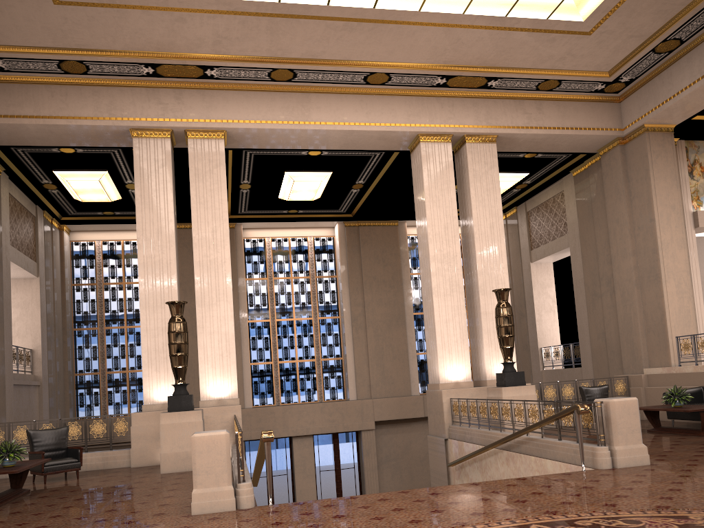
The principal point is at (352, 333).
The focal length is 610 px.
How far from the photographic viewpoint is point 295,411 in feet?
59.3

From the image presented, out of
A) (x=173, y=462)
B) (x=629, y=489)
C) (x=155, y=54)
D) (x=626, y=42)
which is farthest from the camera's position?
(x=626, y=42)

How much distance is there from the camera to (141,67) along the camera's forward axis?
1106 cm

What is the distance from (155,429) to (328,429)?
7903 mm

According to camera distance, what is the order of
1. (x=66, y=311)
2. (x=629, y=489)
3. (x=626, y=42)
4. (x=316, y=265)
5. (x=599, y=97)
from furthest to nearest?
(x=316, y=265)
(x=66, y=311)
(x=599, y=97)
(x=626, y=42)
(x=629, y=489)

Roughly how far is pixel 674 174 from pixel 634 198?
91cm

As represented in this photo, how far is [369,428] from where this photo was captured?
60.5 ft

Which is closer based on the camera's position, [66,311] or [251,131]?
[251,131]

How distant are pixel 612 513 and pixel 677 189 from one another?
34.6 feet

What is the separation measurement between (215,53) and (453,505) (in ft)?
30.0

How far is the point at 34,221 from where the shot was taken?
15496 millimetres

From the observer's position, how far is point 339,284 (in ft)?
63.7

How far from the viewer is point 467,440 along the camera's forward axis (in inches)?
437

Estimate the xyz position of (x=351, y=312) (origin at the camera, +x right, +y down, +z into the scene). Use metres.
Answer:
(-0.01, -0.66, 19.08)

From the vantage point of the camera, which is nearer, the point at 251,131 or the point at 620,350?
the point at 251,131

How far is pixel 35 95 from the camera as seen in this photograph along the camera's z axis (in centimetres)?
1114

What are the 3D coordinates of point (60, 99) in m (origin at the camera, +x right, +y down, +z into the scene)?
(-5.41, -4.34, 11.23)

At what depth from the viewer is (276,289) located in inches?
759

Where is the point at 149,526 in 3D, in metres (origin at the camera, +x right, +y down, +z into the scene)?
(-1.91, 1.83, 5.73)

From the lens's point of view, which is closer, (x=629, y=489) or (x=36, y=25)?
(x=629, y=489)

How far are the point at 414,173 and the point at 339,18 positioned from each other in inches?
154

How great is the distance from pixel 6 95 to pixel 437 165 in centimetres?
834

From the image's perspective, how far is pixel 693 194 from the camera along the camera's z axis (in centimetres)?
1414
